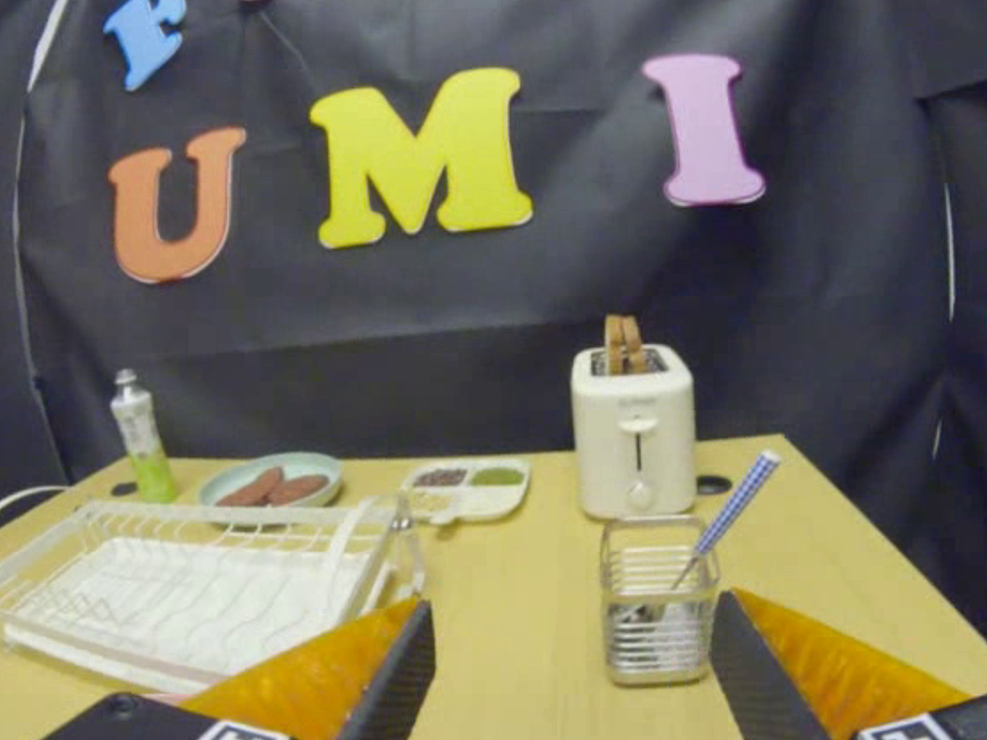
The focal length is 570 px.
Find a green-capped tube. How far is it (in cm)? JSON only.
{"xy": [139, 435], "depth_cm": 60.2}
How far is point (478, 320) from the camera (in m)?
0.865
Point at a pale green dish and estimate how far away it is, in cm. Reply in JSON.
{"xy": [272, 481], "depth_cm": 69.6}
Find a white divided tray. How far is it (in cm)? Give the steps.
Location: (465, 487)
Edges: (411, 493), (528, 487)
Apparent size = √((528 - 411)² + (493 - 487)²) = 117 px
Physical size ≈ 14.4 cm
Depth = focal length × physical size / apparent size = 570 × 14.4 / 117 = 70.2 cm
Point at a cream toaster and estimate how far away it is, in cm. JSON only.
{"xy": [634, 428], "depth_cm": 54.9}
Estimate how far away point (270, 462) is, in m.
0.755
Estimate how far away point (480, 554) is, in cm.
52.3
